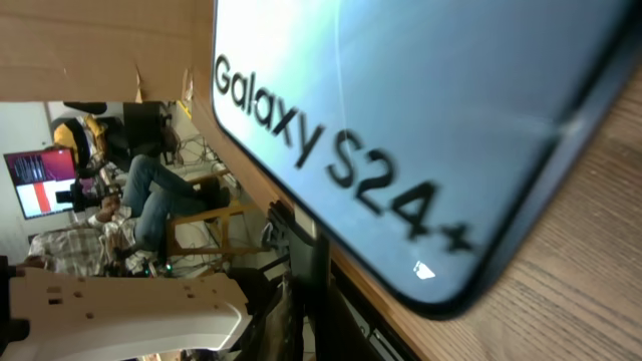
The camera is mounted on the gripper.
In camera coordinates, the spot at pixel x=364, y=310 has a depth of 16.2 in.
The spot at pixel x=34, y=303 has a depth from the camera of 8.1 in.
From the lens, the spot at pixel x=587, y=280 is about 9.2 in away.
